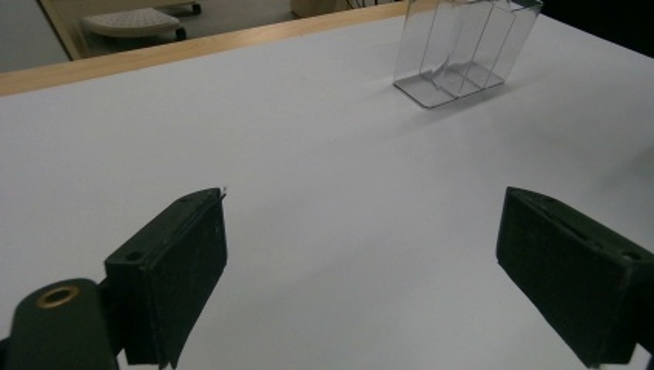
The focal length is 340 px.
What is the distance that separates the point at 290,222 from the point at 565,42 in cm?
48.7

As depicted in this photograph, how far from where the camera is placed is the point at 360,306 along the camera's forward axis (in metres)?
0.195

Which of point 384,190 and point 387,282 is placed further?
point 384,190

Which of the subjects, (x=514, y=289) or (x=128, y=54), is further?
(x=128, y=54)

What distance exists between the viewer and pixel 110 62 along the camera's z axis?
1.330ft

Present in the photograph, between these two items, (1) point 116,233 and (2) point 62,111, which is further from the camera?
(2) point 62,111

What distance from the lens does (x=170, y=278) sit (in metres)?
0.067

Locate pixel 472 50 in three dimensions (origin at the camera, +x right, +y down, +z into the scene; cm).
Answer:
(13.5, -12.5, 30.8)

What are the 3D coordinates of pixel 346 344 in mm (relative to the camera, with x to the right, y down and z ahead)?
(10, 86, 180)

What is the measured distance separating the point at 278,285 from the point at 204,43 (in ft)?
1.252

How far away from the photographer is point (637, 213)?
0.255 metres

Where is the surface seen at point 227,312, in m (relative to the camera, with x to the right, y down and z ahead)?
(-0.057, 0.072, 0.189)

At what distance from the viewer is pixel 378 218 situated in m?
0.240

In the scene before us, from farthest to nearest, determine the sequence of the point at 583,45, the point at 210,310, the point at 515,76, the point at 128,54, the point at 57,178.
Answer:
1. the point at 583,45
2. the point at 128,54
3. the point at 515,76
4. the point at 57,178
5. the point at 210,310

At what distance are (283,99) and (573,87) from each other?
0.333 meters

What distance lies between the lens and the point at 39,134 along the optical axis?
28.2 centimetres

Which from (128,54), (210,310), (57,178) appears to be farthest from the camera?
(128,54)

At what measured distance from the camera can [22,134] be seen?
0.281 meters

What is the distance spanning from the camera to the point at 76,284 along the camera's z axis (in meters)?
0.062

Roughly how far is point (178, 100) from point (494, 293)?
1.033ft

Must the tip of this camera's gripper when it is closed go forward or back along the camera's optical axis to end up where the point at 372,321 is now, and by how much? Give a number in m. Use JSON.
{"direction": "forward", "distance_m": 0.076}

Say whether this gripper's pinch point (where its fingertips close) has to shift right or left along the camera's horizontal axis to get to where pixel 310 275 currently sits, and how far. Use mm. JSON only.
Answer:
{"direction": "left", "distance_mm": 20}

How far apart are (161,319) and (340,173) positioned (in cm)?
21.3

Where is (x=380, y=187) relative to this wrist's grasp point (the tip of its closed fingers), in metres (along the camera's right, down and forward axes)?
(0.032, -0.006, 0.148)

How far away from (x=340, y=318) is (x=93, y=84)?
33.8 centimetres

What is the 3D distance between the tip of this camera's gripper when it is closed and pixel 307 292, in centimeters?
10.5

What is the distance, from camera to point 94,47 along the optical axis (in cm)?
158.9
